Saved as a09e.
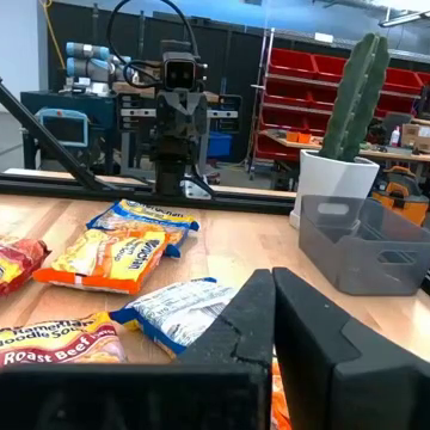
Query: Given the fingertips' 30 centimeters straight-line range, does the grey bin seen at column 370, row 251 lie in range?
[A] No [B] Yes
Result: [A]
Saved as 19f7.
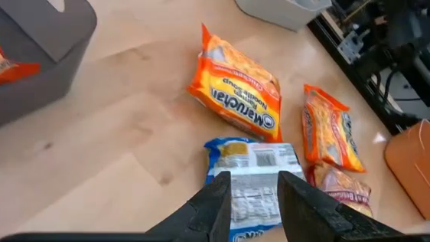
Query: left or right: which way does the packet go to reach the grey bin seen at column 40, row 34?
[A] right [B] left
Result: [B]
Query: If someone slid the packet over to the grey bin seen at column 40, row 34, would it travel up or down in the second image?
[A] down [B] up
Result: [B]
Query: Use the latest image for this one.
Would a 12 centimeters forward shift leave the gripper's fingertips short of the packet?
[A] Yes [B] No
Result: [A]
